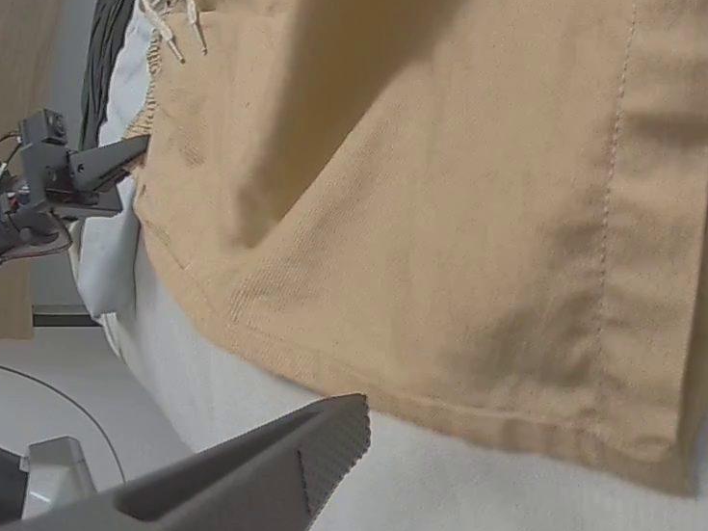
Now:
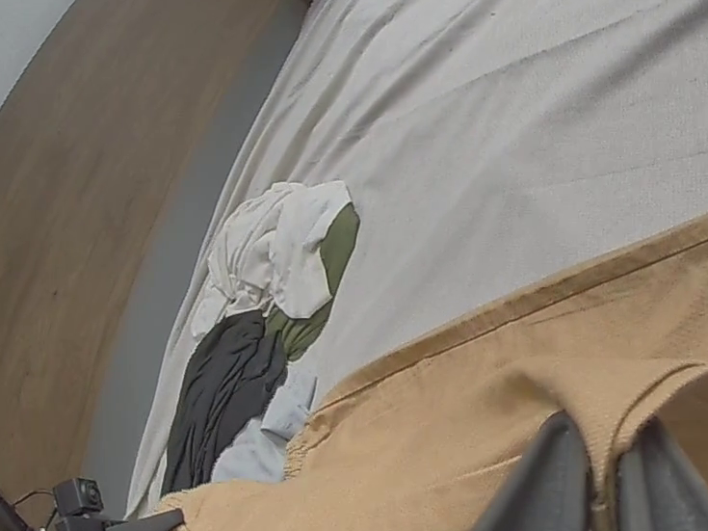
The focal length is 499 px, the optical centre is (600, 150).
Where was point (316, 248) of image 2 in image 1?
out of view
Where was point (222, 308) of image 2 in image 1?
out of view
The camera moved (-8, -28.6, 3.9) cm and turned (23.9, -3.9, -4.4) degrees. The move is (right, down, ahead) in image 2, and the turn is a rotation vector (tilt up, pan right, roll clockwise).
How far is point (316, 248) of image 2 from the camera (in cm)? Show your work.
In image 1: out of view, so can't triangulate
Estimated depth ≈ 48.9 cm
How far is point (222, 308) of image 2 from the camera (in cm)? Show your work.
In image 1: out of view, so can't triangulate
Estimated depth ≈ 53.2 cm
